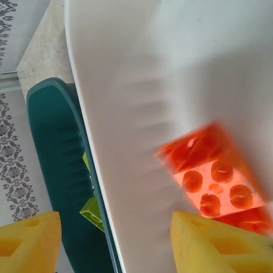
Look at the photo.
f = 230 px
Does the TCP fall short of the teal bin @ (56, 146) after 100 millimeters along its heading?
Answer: Yep.
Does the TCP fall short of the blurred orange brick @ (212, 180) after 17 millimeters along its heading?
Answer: Yep.
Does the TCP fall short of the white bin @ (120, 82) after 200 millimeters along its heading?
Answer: Nope.
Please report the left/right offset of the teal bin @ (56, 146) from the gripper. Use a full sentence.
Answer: With respect to the gripper tips, the lateral displacement of the teal bin @ (56, 146) is 3 inches left.
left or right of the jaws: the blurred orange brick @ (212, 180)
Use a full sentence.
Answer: The side of the gripper that the blurred orange brick @ (212, 180) is on is the right.
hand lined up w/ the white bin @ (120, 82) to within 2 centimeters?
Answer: Nope.
